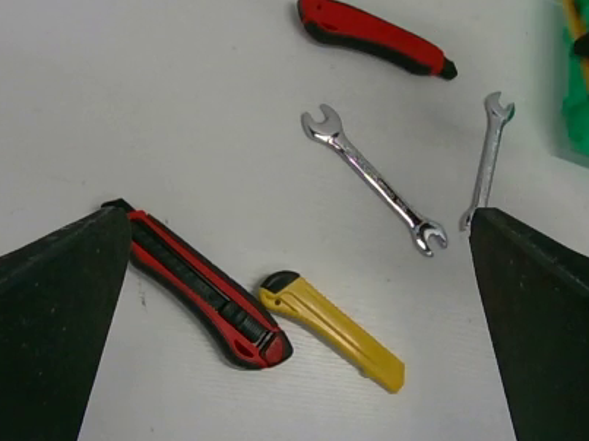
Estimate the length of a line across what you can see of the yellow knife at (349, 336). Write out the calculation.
True span: about 12.5 cm
Edge pixels: (264, 278), (404, 374)
Apparent span = sqrt((404 - 264)^2 + (374 - 278)^2) = 170 px
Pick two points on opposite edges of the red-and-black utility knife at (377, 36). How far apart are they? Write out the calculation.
True span: about 3.0 cm
Edge pixels: (372, 54), (383, 20)
Apparent span = sqrt((383 - 372)^2 + (54 - 20)^2) = 36 px
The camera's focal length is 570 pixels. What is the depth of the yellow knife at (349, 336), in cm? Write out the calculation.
Distance = focal length * true span / apparent span = 570 * 12.5 / 170 = 41.9 cm
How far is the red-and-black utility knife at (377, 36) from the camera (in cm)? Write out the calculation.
Distance = focal length * true span / apparent span = 570 * 3.0 / 36 = 47.5 cm
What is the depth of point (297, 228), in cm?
42.7
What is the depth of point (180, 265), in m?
0.372
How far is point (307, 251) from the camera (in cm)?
42.4
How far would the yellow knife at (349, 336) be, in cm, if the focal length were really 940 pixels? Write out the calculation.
Distance = focal length * true span / apparent span = 940 * 12.5 / 170 = 69.1 cm
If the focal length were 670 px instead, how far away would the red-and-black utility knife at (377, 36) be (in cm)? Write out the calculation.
Distance = focal length * true span / apparent span = 670 * 3.0 / 36 = 55.8 cm
